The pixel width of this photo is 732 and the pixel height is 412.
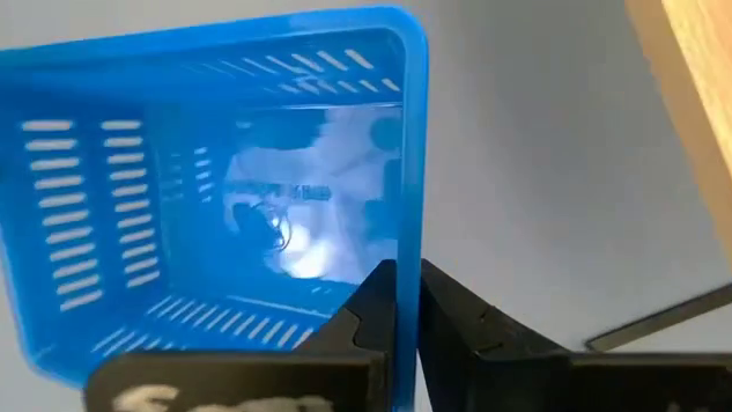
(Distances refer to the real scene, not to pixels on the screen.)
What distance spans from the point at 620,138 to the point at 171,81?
0.862 feet

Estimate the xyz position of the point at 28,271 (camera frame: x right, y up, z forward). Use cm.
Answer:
(-13.8, -2.7, 15.1)

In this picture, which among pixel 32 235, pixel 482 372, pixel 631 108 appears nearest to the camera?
pixel 482 372

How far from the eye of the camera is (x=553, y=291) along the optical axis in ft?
0.818

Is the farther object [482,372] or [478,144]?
[478,144]

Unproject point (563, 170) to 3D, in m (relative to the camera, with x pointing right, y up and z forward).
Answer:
(0.131, 0.023, 0.247)

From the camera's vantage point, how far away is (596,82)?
244 mm

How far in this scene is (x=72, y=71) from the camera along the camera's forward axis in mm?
125

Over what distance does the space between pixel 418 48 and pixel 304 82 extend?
0.080m

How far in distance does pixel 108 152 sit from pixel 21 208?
0.044 meters

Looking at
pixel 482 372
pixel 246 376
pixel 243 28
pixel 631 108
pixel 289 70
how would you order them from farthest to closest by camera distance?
pixel 631 108
pixel 289 70
pixel 243 28
pixel 482 372
pixel 246 376

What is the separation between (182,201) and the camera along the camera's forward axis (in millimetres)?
206

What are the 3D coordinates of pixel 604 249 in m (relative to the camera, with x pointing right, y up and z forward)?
(0.159, -0.029, 0.247)

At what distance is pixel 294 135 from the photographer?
0.185 meters

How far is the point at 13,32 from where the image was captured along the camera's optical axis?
0.253 m

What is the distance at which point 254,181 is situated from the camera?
0.640ft

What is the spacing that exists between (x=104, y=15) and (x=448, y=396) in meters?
0.310

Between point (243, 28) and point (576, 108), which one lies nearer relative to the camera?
point (243, 28)

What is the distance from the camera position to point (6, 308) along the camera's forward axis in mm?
264

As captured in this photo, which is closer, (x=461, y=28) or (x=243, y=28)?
(x=243, y=28)

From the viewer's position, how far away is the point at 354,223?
184 millimetres

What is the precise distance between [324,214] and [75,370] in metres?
0.120

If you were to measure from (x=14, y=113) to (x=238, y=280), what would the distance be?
0.118 meters
